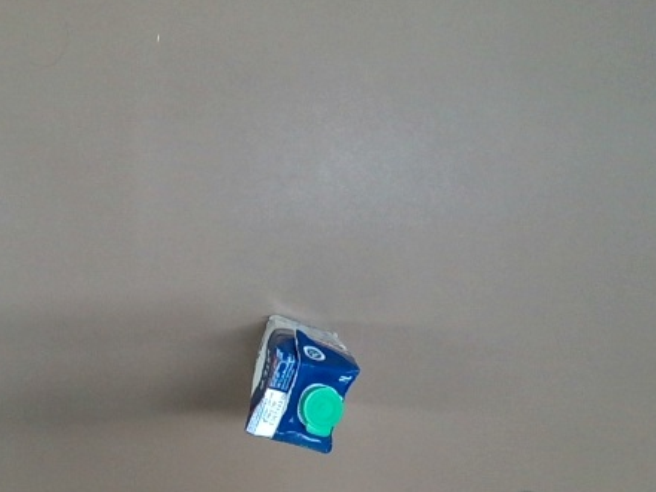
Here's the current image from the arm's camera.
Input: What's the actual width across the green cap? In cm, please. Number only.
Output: 3.2
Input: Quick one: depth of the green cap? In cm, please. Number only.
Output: 41.9
